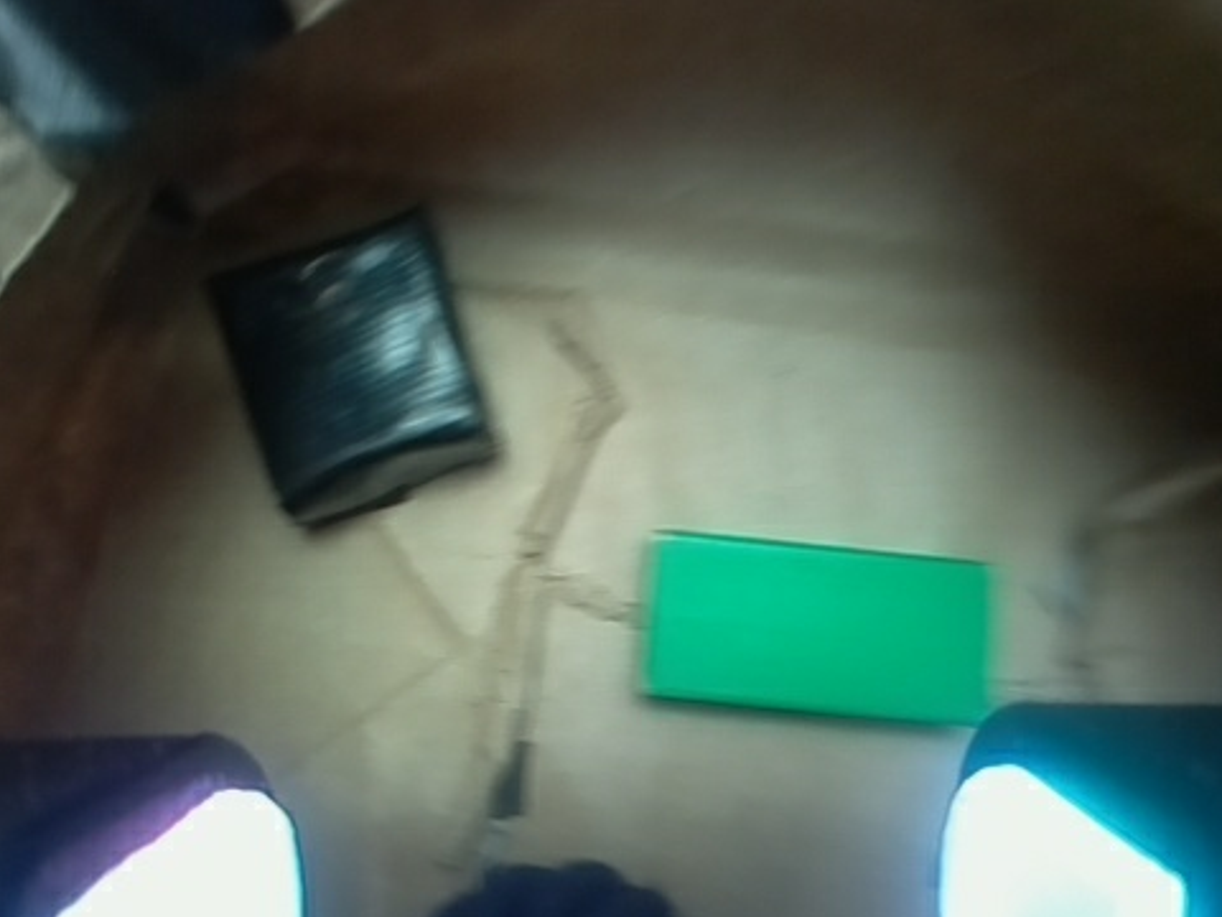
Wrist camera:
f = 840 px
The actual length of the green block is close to 5.9 cm.
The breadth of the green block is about 2.9 cm.
